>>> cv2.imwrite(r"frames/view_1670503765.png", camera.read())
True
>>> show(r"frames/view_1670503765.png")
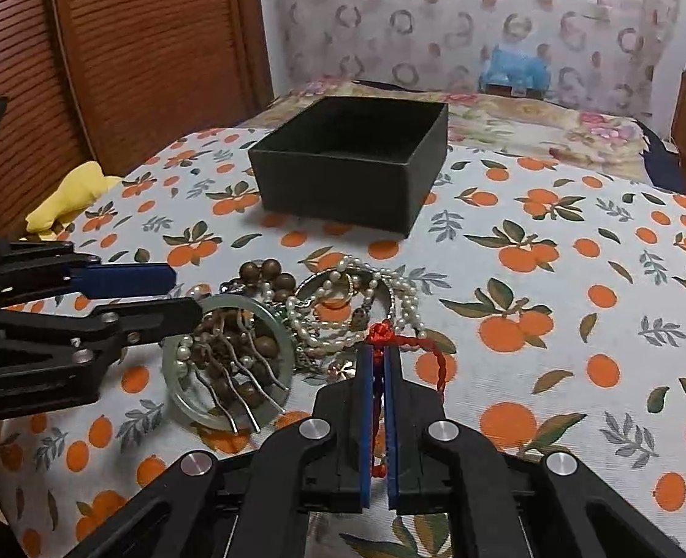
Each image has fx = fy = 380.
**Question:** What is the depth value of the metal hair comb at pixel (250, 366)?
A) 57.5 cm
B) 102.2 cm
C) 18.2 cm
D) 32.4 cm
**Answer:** C

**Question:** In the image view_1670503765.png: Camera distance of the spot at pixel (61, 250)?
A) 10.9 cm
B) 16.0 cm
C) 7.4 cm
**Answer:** B

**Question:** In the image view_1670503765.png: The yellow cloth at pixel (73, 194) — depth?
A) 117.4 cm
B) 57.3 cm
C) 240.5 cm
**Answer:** B

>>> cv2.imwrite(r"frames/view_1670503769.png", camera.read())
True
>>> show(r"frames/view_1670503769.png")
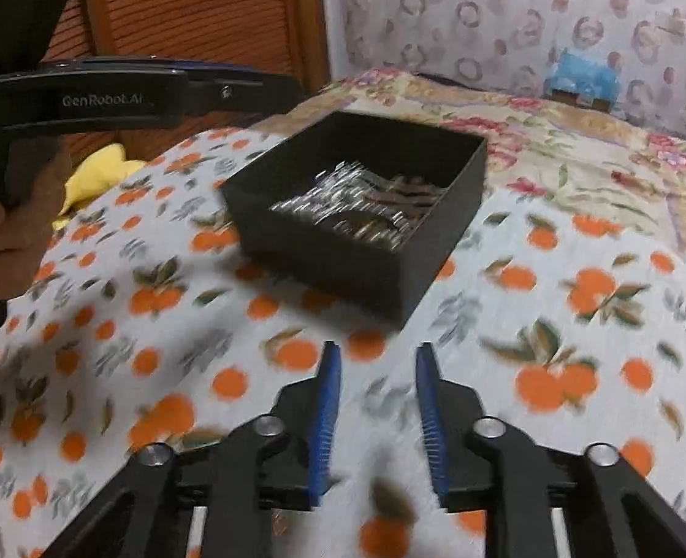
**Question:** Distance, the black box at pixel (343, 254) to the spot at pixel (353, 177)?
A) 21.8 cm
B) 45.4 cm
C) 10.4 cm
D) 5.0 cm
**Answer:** C

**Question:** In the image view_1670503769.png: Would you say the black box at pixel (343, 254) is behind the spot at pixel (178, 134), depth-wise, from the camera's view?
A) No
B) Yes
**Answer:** A

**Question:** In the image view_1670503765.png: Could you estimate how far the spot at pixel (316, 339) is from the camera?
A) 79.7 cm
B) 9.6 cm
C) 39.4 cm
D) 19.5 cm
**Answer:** D

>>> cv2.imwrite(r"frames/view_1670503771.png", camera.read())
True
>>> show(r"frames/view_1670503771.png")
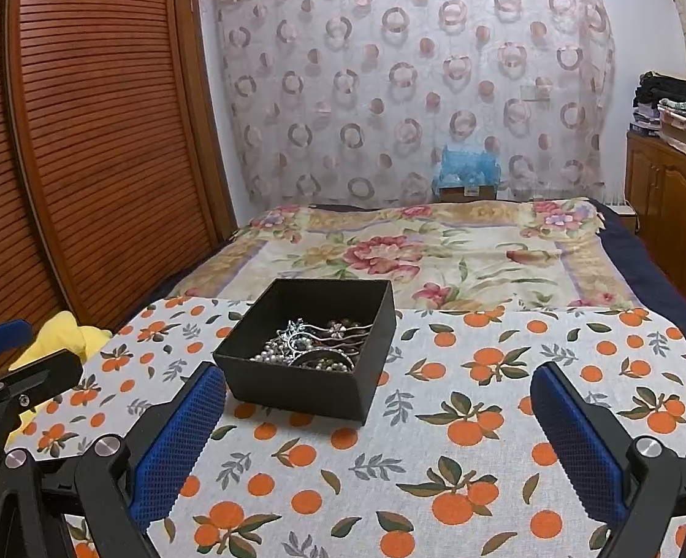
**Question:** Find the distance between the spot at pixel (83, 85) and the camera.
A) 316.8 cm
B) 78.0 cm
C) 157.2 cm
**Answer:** B

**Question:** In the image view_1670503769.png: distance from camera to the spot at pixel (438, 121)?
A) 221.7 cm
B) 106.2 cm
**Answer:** B

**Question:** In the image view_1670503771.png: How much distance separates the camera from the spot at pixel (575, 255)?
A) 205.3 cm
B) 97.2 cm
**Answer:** B

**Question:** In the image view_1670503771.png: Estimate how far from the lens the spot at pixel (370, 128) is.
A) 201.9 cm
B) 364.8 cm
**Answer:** A

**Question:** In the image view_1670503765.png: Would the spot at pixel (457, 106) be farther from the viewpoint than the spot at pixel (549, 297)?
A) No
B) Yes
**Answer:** B

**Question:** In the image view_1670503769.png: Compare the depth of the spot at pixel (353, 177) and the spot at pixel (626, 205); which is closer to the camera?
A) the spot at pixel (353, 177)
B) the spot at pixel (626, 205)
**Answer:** A

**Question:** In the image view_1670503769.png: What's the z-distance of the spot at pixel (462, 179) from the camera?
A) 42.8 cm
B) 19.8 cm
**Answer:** B

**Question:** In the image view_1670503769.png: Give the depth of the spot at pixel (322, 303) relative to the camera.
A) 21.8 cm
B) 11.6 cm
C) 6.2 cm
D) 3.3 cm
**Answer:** A

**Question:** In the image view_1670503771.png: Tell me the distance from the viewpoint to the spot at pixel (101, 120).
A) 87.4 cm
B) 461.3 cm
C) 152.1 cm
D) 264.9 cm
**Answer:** A

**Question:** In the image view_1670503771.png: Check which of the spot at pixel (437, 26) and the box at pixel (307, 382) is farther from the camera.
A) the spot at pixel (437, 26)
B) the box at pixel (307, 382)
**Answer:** A

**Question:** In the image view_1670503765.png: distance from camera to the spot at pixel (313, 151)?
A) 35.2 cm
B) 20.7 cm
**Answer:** A

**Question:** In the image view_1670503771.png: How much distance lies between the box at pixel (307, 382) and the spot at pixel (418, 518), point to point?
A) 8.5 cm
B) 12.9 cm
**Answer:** B

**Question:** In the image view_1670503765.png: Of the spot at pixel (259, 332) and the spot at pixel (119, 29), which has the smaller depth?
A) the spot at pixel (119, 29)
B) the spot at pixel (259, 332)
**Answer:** B

